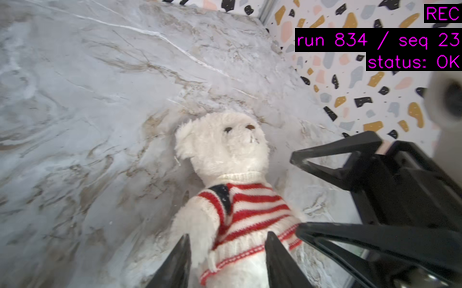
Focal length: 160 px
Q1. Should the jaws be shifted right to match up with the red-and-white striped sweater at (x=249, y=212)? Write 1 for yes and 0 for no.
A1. 1

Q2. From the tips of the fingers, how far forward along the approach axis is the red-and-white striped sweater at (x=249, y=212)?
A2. 5.9 centimeters

